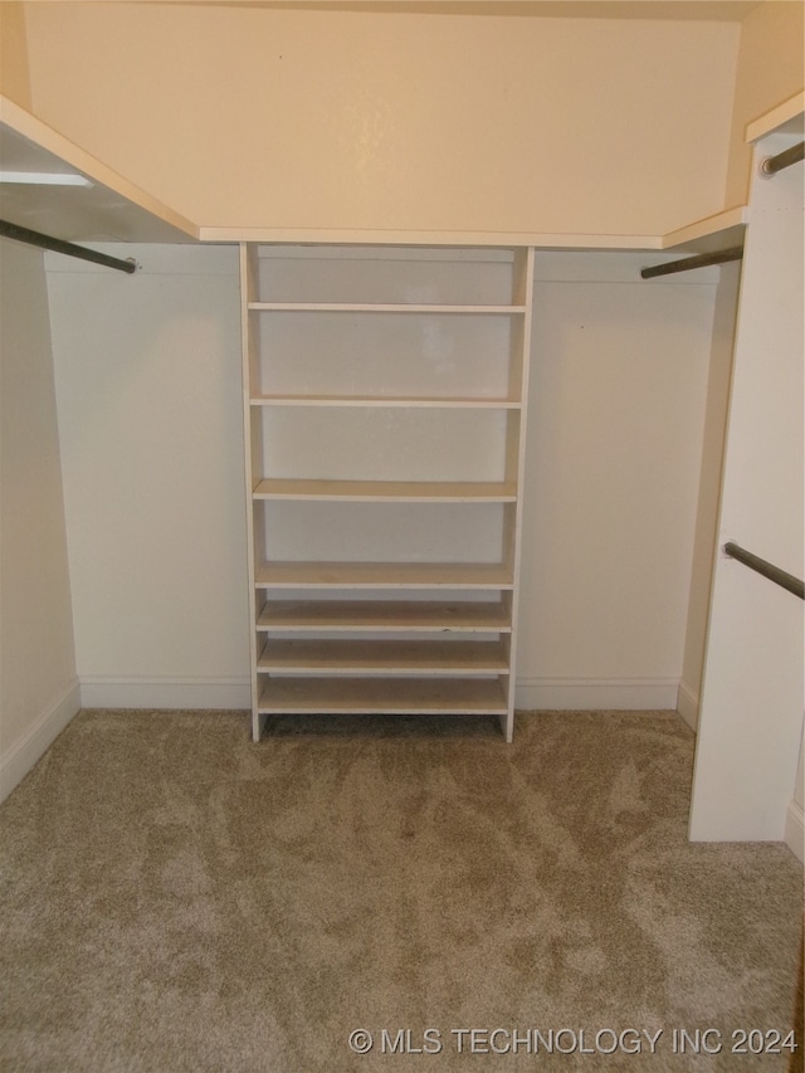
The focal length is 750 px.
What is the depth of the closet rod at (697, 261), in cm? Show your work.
Endpoints: (640, 275), (743, 252)
Real size ≈ 33.5 cm
Size in the image = √((743 - 640)² + (275 - 252)²) = 106 px
Depth = focal length · real size / size in the image = 750 · 33.5 / 106 = 237.0 cm
